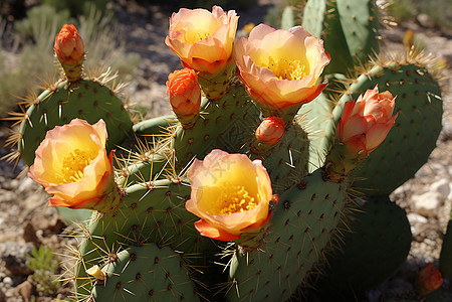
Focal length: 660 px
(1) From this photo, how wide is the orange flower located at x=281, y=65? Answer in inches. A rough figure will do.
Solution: 3
